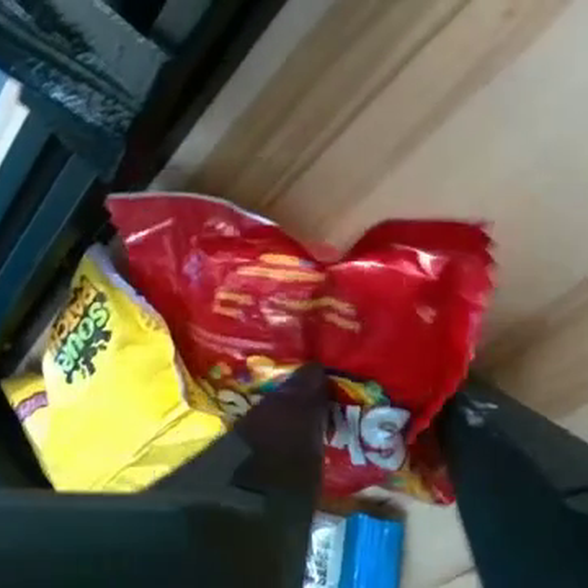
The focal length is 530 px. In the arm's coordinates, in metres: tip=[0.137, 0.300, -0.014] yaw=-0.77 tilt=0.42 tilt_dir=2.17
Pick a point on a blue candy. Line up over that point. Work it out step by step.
Blue candy: at (355, 547)
Where the gripper would land: (390, 390)
Offset right in the picture ≈ -0.005 m
Offset up in the picture ≈ -0.035 m
Picture right, in the arm's axes = (cos(yaw), sin(yaw)) = (cos(-0.77), sin(-0.77)) = (0.718, -0.696)
Picture up, in the arm's axes = (-sin(yaw), cos(yaw)) = (0.696, 0.718)
Move = offset right × picture right + offset up × picture up = -0.005 × (0.718, -0.696) + (-0.035) × (0.696, 0.718) = (-0.028, -0.022) m
Target = tip + move = (0.137, 0.300) + (-0.028, -0.022) = (0.109, 0.278) m
Length of the move = √((-0.028)² + (-0.022)²) = 0.036 m
Lined up before the move (within 0.02 m)? 0.036 ≥ 0.02, so no
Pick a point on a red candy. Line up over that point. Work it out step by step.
Red candy: at (304, 319)
Where the gripper would land: (390, 390)
Offset right in the picture ≈ -0.011 m
Offset up in the picture ≈ 0.019 m
Picture right, in the arm's axes = (cos(yaw), sin(yaw)) = (cos(-0.77), sin(-0.77)) = (0.718, -0.696)
Picture up, in the arm's axes = (-sin(yaw), cos(yaw)) = (0.696, 0.718)
Move = offset right × picture right + offset up × picture up = -0.011 × (0.718, -0.696) + 0.019 × (0.696, 0.718) = (0.005, 0.021) m
Target = tip + move = (0.137, 0.300) + (0.005, 0.021) = (0.142, 0.321) m
Length of the move = √(0.005² + 0.021²) = 0.022 m
Lined up before the move (within 0.02 m)? 0.022 ≥ 0.02, so no
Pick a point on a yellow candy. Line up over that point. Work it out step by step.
Yellow candy: at (103, 384)
Where the gripper would land: (390, 390)
Offset right in the picture ≈ -0.057 m
Offset up in the picture ≈ -0.001 m
Picture right, in the arm's axes = (cos(yaw), sin(yaw)) = (cos(-0.77), sin(-0.77)) = (0.718, -0.696)
Picture up, in the arm's axes = (-sin(yaw), cos(yaw)) = (0.696, 0.718)
Move = offset right × picture right + offset up × picture up = -0.057 × (0.718, -0.696) + (-0.001) × (0.696, 0.718) = (-0.042, 0.039) m
Target = tip + move = (0.137, 0.300) + (-0.042, 0.039) = (0.095, 0.339) m
Length of the move = √((-0.042)² + 0.039²) = 0.057 m
Lined up before the move (within 0.02 m)? 0.057 ≥ 0.02, so no
